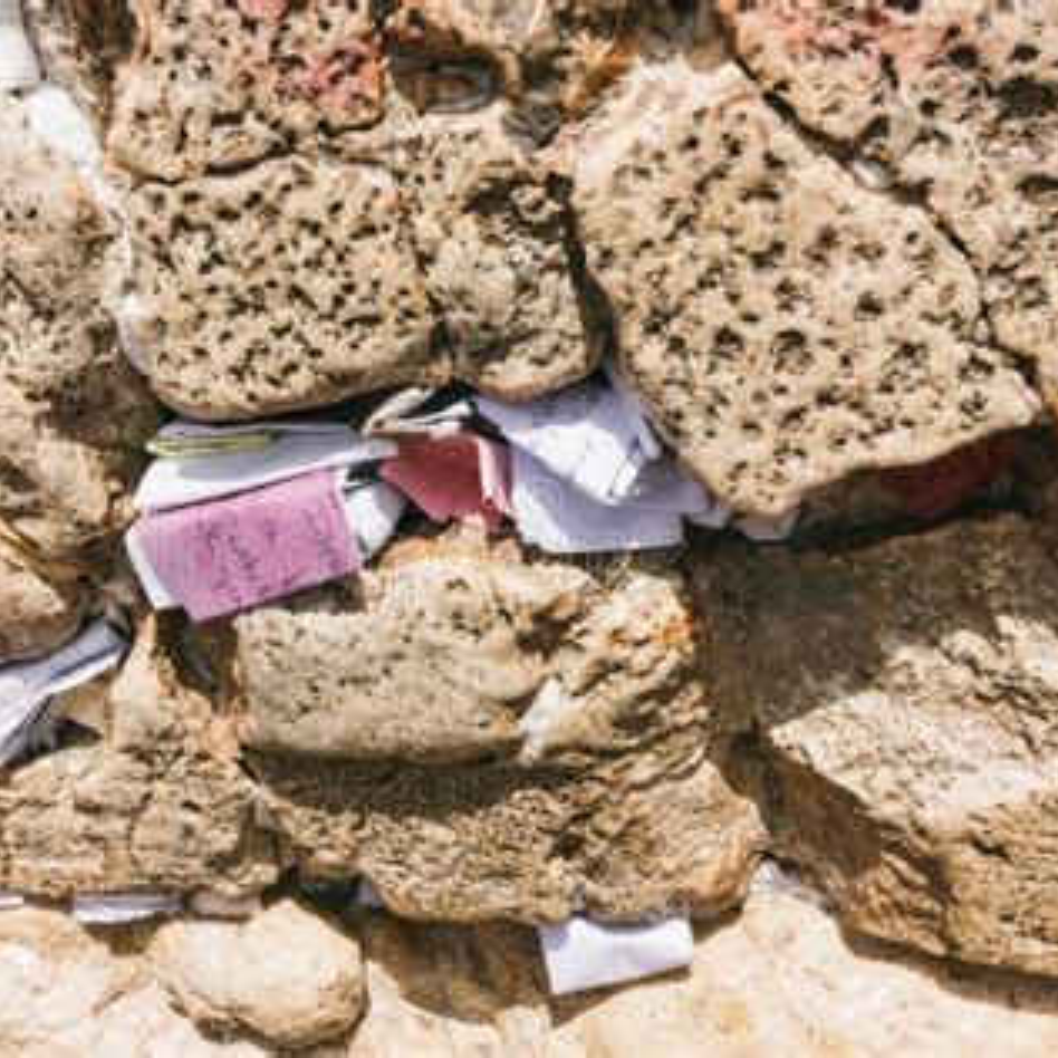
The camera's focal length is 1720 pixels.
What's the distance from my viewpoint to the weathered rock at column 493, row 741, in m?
around 0.572 m
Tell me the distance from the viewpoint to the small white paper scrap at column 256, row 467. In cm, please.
around 56.1 cm
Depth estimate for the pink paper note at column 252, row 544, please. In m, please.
around 0.562 m
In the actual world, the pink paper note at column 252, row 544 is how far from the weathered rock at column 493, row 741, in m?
around 0.103 m
